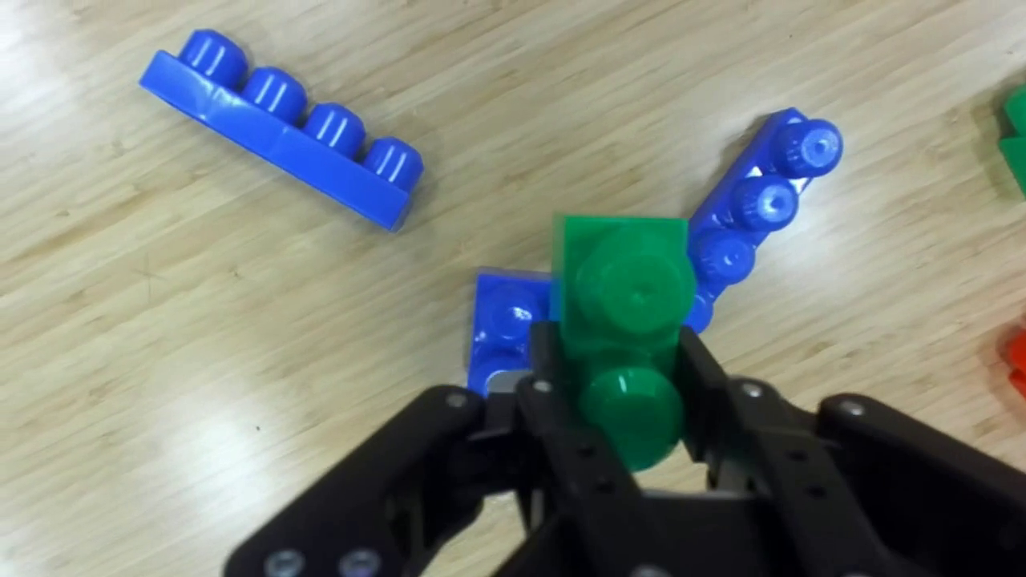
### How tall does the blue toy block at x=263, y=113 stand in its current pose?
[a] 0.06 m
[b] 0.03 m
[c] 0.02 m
[b] 0.03 m

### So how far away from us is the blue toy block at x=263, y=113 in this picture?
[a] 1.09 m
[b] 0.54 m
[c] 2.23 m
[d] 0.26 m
[d] 0.26 m

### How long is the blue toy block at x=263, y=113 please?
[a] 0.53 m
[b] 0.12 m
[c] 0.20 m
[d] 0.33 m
[b] 0.12 m

